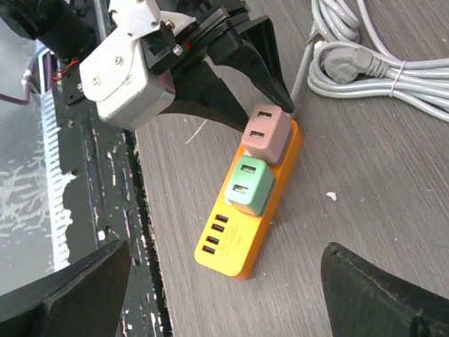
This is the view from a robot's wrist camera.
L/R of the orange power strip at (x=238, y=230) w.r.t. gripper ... Right
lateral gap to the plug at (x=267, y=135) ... 34 millimetres right
